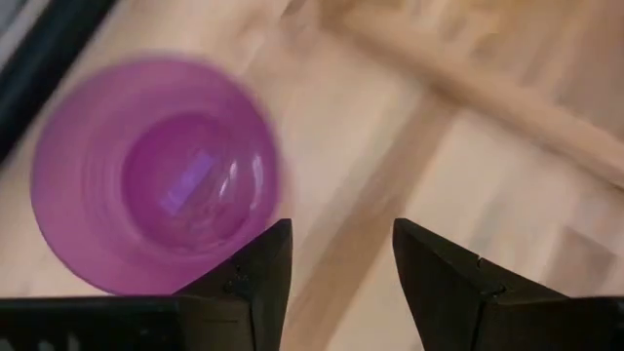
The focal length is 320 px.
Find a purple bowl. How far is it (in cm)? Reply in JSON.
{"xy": [160, 171], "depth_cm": 19.0}
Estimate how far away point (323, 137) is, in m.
0.197
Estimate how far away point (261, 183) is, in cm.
19.3
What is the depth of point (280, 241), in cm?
8.5
